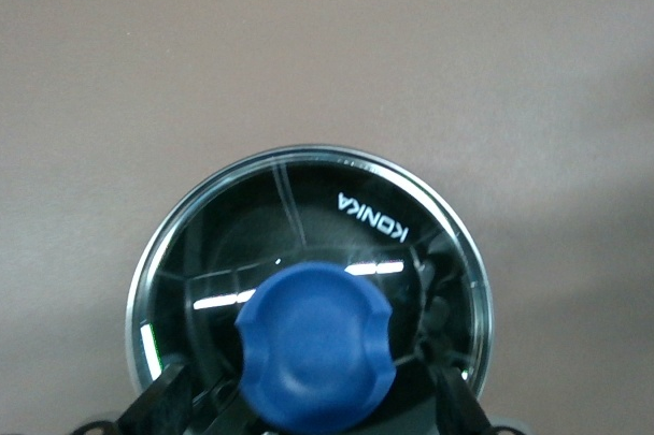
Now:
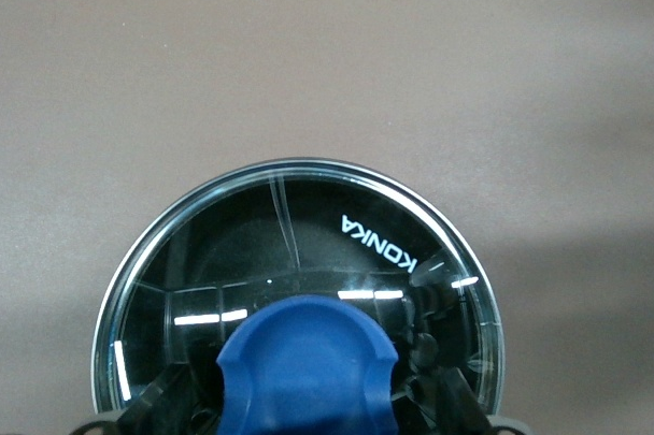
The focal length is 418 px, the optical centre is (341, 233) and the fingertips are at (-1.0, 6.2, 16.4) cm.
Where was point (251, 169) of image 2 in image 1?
[255, 158]
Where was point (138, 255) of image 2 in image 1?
[158, 245]
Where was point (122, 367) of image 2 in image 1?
[152, 346]
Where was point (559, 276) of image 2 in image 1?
[551, 242]
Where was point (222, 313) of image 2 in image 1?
[237, 293]
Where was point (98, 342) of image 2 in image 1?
[130, 323]
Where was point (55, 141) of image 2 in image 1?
[74, 146]
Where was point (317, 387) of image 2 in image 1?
[324, 340]
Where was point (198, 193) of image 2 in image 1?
[208, 184]
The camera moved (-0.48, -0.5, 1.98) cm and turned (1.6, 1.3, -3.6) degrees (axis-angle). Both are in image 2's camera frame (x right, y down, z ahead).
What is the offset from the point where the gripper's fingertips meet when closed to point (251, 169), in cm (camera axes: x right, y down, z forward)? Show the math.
Match in image 1: (255, 158)
Lens distortion: small
Without the rotation = (255, 158) rotated by (-1.6, -1.3, 3.6) degrees = (250, 164)
Shift in y = 164 - 169 = -5 px, too small to triangulate
Estimated depth: about 18.2 cm
Right of the camera = (x - centre x) * depth / focal length = (251 - 341) * 18.2 / 418 = -3.9 cm
Down from the camera = (y - centre y) * depth / focal length = (169 - 233) * 18.2 / 418 = -2.8 cm
From the fingertips = (right, down, depth) - fingertips = (-3.9, -2.8, 18.2) - (-1.0, 6.2, 16.4) = (-2.9, -9.0, 1.8) cm
If I closed now, would that point be between the fingertips? no
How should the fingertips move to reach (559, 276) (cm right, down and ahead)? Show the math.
Match in image 1: (551, 242)
Lens distortion: small
Without the rotation = (551, 242) rotated by (-1.6, -1.3, 3.6) degrees = (538, 266)
Shift in x = 538 - 559 = -21 px
Pixels from centre = 538 - 341 = 197 px
Depth = (focal length * move right - pixels from centre * move ahead) / shift = (418 * (-0.48) - 197 * 1.98) / (-21) = (-200.64 - 390.06) / (-21) = -590.7 / (-21) = 28.1 cm
Right of the camera = (x - centre x) * depth / focal length = (559 - 341) * 28.1 / 418 = 14.7 cm
Down from the camera = (y - centre y) * depth / focal length = (276 - 233) * 28.1 / 418 = 2.9 cm
From the fingertips = (right, down, depth) - fingertips = (14.7, 2.9, 28.1) - (-1.0, 6.2, 16.4) = (15.7, -3.3, 11.7) cm
If I closed now, would that point be between the fingertips? no
